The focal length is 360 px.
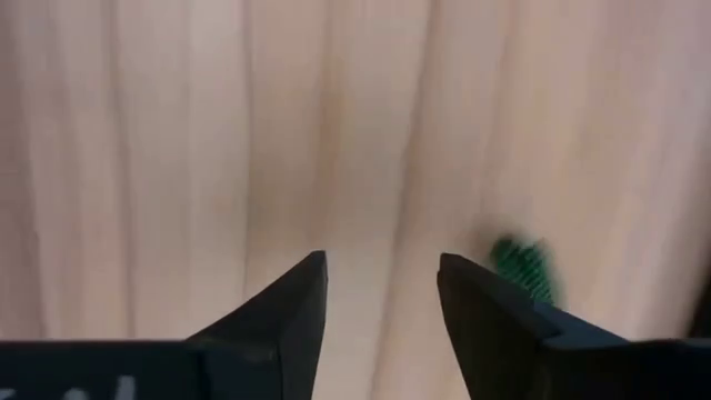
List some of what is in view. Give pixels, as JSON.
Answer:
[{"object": "green cable", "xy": [523, 267]}]

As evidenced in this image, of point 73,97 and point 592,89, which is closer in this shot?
point 73,97

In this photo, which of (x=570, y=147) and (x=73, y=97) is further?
(x=570, y=147)

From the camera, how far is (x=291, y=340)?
64 mm

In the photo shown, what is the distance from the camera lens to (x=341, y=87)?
4.82 inches

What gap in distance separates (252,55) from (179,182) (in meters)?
0.049

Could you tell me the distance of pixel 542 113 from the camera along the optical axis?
0.136 m

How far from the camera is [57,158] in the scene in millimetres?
113

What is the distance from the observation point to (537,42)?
12.9 centimetres

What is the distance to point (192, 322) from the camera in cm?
13.3

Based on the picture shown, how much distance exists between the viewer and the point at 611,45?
0.134 metres

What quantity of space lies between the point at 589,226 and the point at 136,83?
18.0cm

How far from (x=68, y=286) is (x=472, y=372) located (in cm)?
13.3

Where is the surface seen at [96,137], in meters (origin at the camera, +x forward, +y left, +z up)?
(0.114, 0.083, 0.021)

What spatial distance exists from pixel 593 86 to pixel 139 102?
0.163 meters

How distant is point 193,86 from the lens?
11.5cm

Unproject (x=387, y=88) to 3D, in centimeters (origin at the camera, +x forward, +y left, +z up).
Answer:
(12.5, -1.2, 4.0)

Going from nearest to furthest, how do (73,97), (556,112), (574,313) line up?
1. (73,97)
2. (556,112)
3. (574,313)
